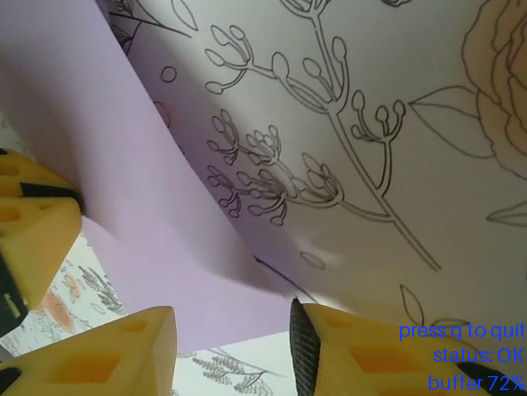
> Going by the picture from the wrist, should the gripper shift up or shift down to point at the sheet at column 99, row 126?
up
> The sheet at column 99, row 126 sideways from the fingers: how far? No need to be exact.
5 centimeters left
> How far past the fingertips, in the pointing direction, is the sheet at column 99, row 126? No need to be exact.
6 centimeters
